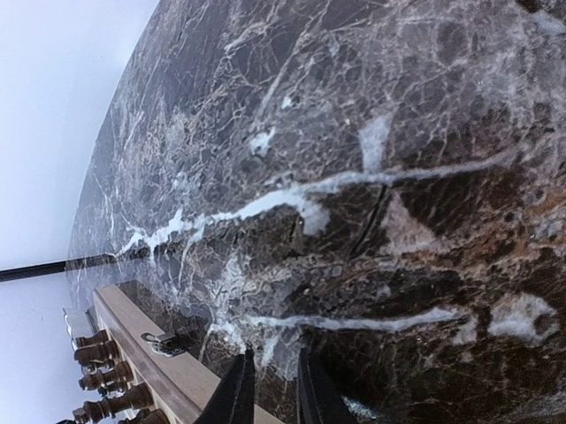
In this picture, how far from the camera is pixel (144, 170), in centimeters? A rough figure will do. 18
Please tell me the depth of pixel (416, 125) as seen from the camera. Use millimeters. 65
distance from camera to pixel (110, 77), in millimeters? 246
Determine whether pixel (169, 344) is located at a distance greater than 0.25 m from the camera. no
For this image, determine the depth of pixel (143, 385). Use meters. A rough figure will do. 0.16
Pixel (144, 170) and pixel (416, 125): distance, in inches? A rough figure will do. 7
